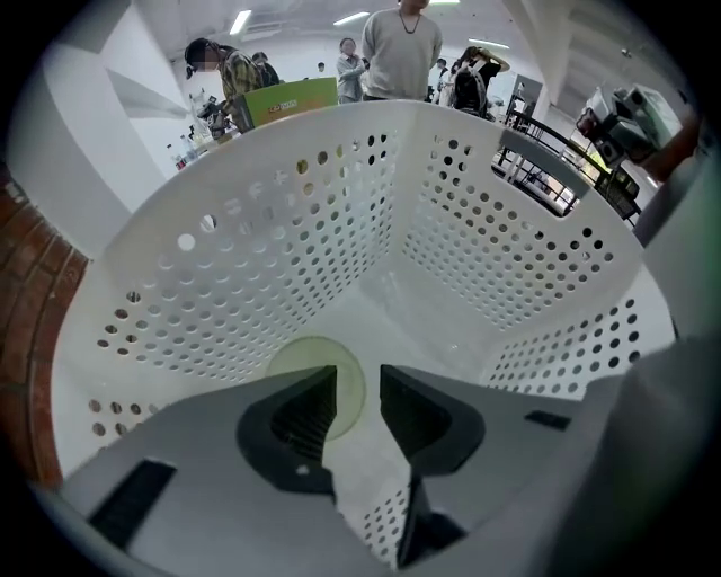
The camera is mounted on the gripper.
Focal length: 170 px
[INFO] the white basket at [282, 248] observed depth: 4.6 in
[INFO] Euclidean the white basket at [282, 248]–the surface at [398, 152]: 5.5 in
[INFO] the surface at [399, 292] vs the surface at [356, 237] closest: the surface at [356, 237]
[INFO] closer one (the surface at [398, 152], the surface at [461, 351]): the surface at [398, 152]
